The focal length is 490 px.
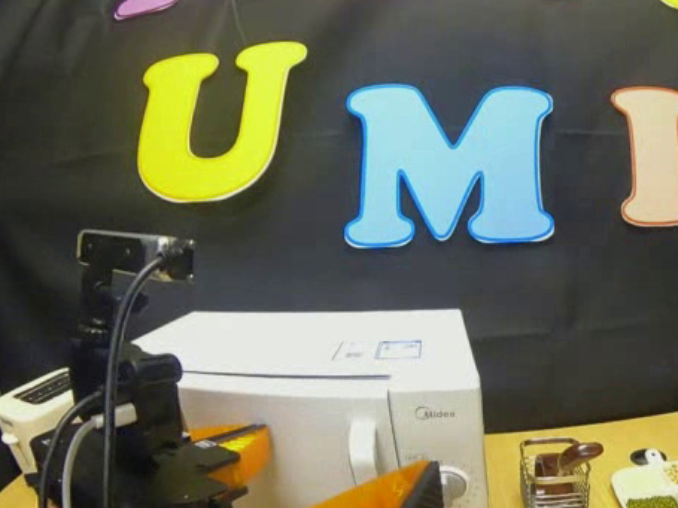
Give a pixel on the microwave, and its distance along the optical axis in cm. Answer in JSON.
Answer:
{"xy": [331, 392], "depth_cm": 39.6}

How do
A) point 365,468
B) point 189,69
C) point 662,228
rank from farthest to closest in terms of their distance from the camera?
point 189,69, point 662,228, point 365,468

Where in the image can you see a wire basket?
(555, 484)

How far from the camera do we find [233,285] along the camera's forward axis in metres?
0.814

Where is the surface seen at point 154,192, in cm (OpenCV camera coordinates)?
(-35.5, -12.1, 83.9)

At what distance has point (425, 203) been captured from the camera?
2.478ft

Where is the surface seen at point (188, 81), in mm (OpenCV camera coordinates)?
(-319, -350, 833)

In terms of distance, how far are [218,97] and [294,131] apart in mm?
178

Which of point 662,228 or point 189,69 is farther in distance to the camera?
point 189,69

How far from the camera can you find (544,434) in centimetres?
68.9

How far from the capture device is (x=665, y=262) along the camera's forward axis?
2.203ft

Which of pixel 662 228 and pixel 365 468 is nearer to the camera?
pixel 365 468

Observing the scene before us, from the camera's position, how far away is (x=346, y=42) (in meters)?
0.785

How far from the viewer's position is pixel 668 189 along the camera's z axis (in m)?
0.672

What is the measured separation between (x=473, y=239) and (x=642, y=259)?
29.9 centimetres

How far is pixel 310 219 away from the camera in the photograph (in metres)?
0.789

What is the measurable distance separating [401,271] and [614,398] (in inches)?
17.50

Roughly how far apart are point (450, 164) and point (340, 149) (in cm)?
18.5

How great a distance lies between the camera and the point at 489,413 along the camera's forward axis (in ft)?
2.402
